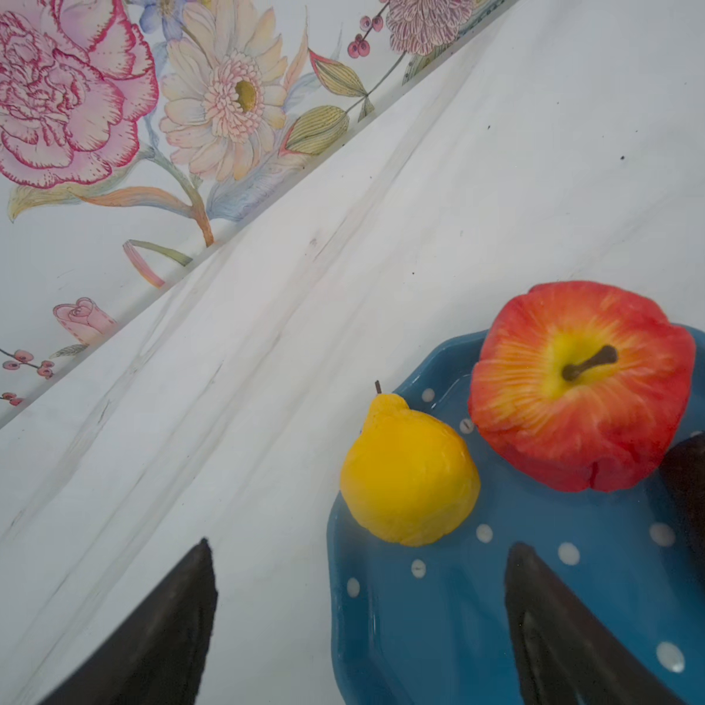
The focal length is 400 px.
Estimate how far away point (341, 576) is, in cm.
17.6
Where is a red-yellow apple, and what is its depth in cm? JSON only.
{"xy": [587, 363], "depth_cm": 11.5}
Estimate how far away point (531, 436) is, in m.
0.120
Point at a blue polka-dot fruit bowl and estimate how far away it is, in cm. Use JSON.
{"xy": [419, 615], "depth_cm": 16.7}
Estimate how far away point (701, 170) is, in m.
0.202
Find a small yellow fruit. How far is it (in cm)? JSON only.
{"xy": [410, 478], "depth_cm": 14.2}
